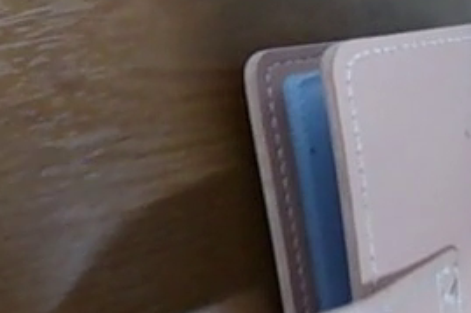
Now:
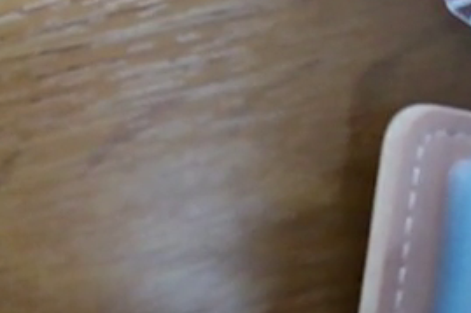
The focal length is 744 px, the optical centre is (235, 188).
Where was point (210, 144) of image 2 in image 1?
out of view
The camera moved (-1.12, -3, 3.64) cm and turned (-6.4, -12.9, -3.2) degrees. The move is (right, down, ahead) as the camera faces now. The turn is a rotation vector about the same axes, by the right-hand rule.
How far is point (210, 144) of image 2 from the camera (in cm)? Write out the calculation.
In image 1: out of view, so can't triangulate
Estimated depth ≈ 8.0 cm
